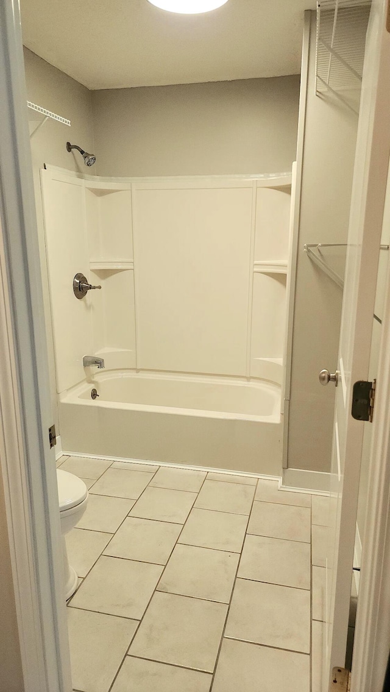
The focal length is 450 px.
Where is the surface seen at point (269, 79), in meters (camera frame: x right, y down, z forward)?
(0.49, -1.75, 2.99)

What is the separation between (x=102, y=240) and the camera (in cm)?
355

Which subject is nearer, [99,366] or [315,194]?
[315,194]

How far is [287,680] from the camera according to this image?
1499 millimetres

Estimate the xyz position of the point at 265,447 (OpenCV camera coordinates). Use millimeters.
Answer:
(423, 607, 2729)

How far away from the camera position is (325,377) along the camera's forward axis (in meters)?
1.30

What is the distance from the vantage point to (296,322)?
8.20 feet

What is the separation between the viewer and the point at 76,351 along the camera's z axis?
3.25m

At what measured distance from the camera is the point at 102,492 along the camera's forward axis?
265 cm

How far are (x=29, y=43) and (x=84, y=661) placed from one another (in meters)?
2.96

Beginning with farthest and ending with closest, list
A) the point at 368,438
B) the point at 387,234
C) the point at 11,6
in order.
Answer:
1. the point at 368,438
2. the point at 387,234
3. the point at 11,6

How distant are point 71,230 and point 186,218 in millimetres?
834

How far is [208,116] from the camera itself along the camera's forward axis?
3154 mm

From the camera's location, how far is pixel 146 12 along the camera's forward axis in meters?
2.16

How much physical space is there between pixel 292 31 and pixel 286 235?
1202mm

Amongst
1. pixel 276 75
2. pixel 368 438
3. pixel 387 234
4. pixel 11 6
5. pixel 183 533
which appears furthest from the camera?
pixel 276 75

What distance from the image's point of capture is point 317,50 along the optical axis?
2043 mm

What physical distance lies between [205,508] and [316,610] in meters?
0.82

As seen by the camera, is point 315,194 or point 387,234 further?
point 315,194

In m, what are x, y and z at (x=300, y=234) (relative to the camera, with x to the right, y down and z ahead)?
(0.56, -0.59, 2.41)

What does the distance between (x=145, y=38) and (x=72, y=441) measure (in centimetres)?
245

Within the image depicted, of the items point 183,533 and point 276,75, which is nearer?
point 183,533

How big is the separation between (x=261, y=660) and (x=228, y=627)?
170 millimetres
